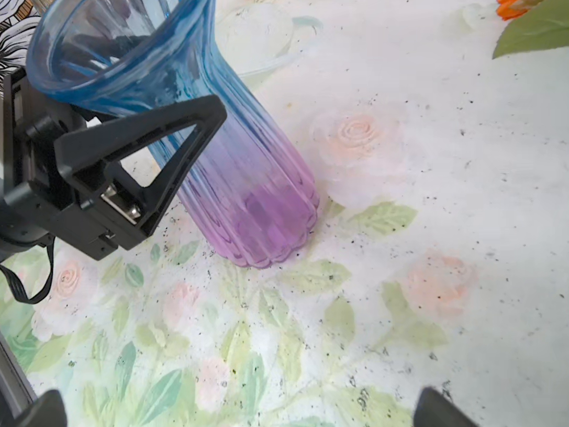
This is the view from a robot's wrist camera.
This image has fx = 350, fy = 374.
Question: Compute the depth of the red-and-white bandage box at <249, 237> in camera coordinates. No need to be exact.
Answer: I can't see the red-and-white bandage box here.

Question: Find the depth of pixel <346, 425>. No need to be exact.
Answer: 25 centimeters

